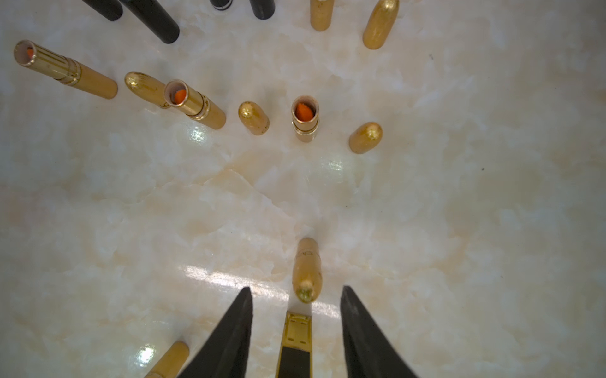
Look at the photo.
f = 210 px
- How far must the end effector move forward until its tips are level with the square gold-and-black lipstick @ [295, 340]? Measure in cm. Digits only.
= 2.8
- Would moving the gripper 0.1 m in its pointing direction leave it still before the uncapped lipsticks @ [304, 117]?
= no
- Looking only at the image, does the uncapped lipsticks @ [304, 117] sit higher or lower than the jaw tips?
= higher
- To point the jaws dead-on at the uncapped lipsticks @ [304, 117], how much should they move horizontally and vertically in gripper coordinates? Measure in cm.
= right: 0.4 / up: 6.2
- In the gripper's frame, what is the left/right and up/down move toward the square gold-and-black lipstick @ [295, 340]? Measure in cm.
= left: 0.1 / down: 7.9
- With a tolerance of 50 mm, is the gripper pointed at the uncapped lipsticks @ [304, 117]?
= no
